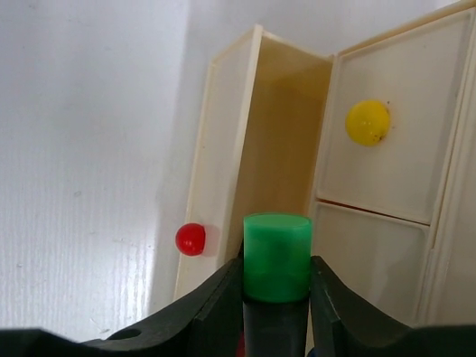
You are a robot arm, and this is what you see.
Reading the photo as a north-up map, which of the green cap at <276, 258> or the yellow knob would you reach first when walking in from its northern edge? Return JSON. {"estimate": "the yellow knob"}
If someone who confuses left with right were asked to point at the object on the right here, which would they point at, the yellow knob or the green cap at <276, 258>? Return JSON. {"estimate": "the green cap"}
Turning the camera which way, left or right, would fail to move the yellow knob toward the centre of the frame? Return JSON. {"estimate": "left"}
